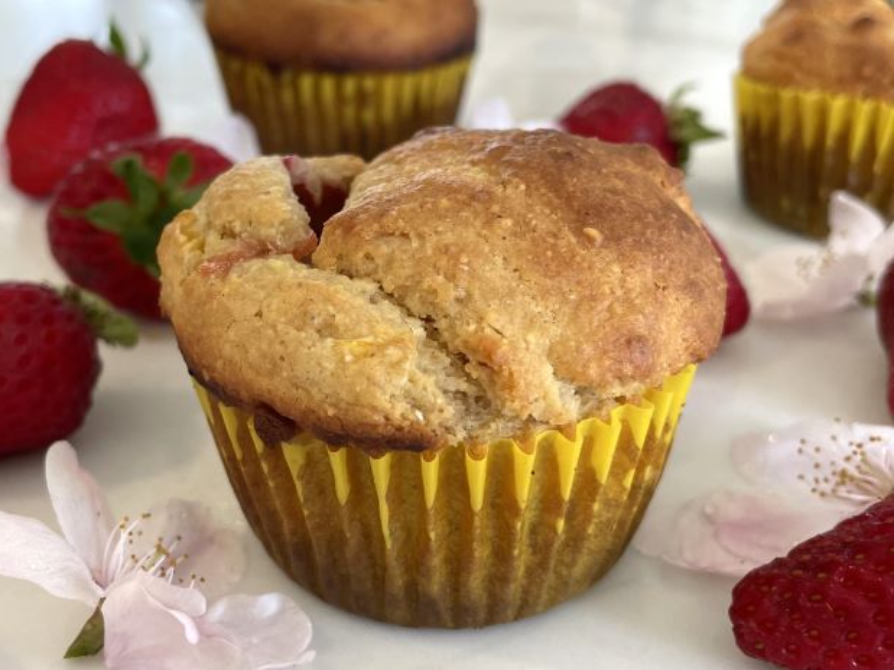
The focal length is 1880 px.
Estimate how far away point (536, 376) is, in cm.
22.7
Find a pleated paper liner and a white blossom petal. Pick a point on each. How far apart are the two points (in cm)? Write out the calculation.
Pleated paper liner: pixel (452, 513), depth ≈ 23.9 cm
White blossom petal: pixel (731, 530), depth ≈ 25.7 cm
Gap across the image ≈ 4.0 cm
Depth gap = 25.7 - 23.9 = 1.8 cm
Total distance = √(gap across the image² + depth gap²) = √(4.0² + 1.8²) = 4.4 cm
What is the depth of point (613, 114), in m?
0.34
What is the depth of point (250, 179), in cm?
25.6
